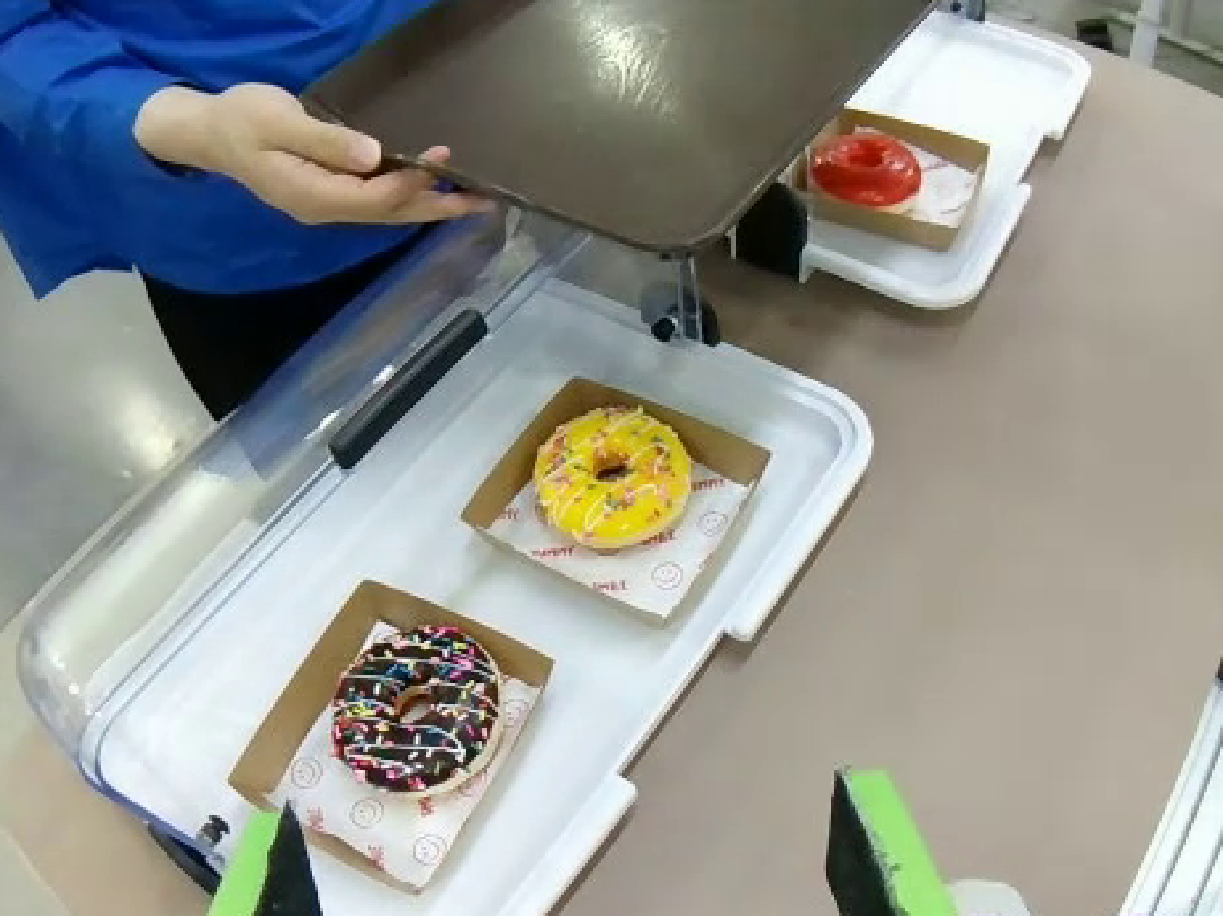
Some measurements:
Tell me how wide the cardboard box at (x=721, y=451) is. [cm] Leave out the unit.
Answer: 14.1
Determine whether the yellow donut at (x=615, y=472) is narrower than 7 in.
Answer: Yes.
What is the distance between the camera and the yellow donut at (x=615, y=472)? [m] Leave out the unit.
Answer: 0.575
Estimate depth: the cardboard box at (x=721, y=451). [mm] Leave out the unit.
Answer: 574
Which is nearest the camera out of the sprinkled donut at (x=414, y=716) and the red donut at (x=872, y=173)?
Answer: sprinkled donut
